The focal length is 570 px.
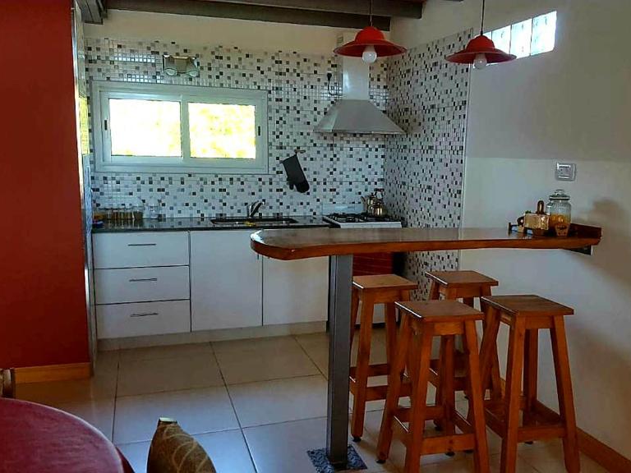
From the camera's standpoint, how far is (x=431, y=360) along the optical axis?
2977 mm

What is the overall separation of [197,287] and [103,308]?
0.63 metres

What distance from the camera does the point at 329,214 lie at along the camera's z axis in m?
4.79

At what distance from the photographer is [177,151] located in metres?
4.46

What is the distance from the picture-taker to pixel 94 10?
3770mm

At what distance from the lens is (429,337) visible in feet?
7.24

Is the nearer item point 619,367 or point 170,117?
point 619,367

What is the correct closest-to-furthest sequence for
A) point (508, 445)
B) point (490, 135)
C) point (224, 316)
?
point (508, 445) → point (490, 135) → point (224, 316)

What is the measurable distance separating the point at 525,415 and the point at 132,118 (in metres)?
3.39

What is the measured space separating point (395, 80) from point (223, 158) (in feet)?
5.07

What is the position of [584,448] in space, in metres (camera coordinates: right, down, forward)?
(1.29, 1.02, 2.65)

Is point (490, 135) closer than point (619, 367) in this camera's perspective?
No

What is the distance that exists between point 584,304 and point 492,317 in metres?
0.52

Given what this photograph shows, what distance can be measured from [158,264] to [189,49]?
164 centimetres

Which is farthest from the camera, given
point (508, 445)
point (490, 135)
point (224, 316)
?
point (224, 316)

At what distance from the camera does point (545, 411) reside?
8.42ft

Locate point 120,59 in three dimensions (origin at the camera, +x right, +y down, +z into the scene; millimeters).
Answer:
(-1416, -1290, 4209)

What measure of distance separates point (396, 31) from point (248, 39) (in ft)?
3.96

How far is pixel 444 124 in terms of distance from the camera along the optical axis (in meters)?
3.91

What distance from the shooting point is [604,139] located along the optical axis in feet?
8.08

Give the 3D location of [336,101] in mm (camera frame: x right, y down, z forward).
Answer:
(176, -1117, 4673)

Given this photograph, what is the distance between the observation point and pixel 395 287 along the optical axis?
269 centimetres
